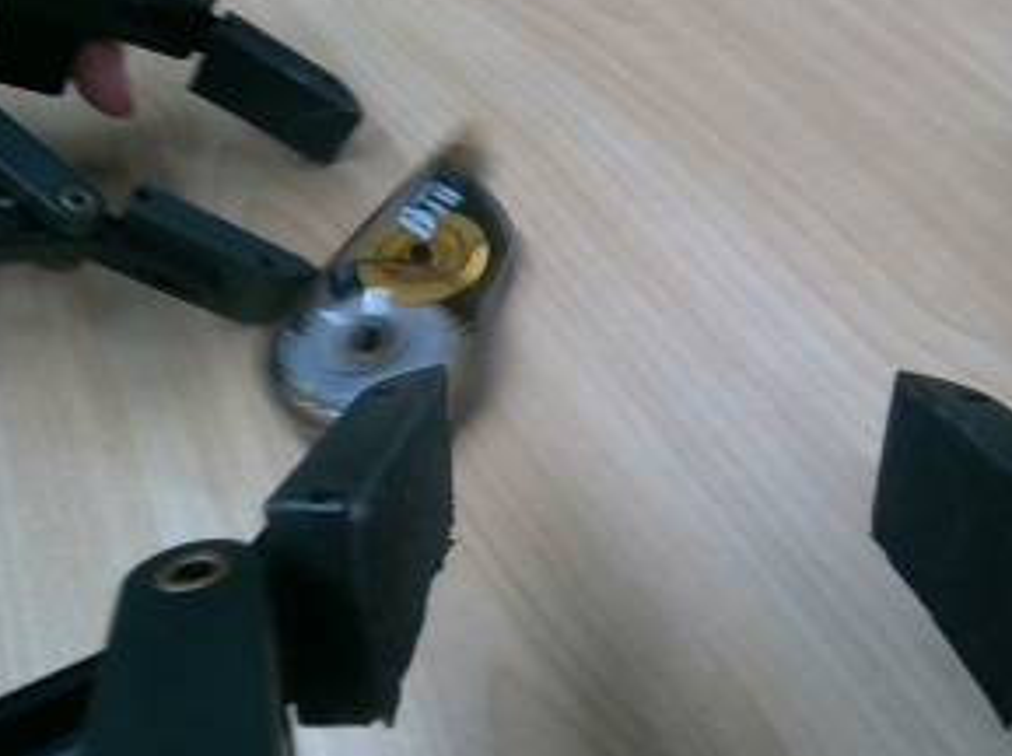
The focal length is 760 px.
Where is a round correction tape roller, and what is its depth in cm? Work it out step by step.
Position in the image: (397, 306)
Endpoints: (344, 248), (478, 343)
Apparent size = √((478 - 344)² + (343 - 248)²) = 164 px
Actual size ≈ 3.9 cm
Distance = focal length × actual size / apparent size = 760 × 3.9 / 164 = 18.1 cm
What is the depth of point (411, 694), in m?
0.137
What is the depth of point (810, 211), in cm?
20.2
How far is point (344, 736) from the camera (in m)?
0.133
